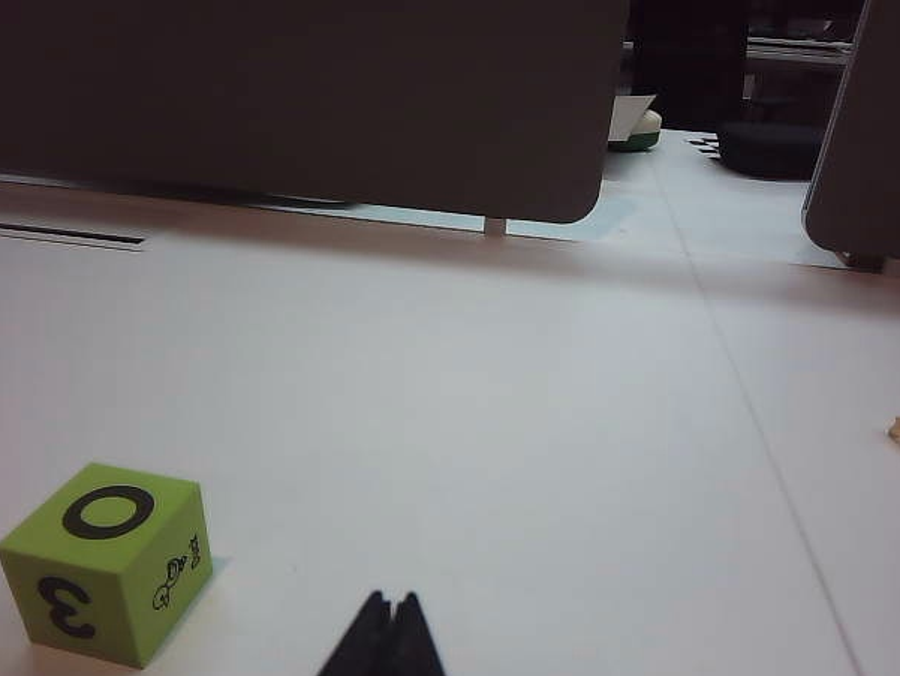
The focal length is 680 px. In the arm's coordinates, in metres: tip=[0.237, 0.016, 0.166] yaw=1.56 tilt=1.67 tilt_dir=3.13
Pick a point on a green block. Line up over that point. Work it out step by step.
Green block: at (108, 562)
Where the gripper would land: below the image
Error right in the image ≈ -0.109 m
Error up in the image ≈ 0.113 m
Image right, in the arm's axes = (cos(yaw), sin(yaw)) = (cos(1.56), sin(1.56)) = (0.011, 1.000)
Image up, in the arm's axes = (-sin(yaw), cos(yaw)) = (-1.000, 0.011)
Move = error right · image right + error up · image up = -0.109 · (0.011, 1.000) + 0.113 · (-1.000, 0.011) = (-0.114, -0.108) m
Goal = tip + move = (0.237, 0.016) + (-0.114, -0.108) = (0.123, -0.092) m
Length of the move = √((-0.114)² + (-0.108)²) = 0.157 m
Already lined up (within 0.02 m)? 0.157 ≥ 0.02, so no
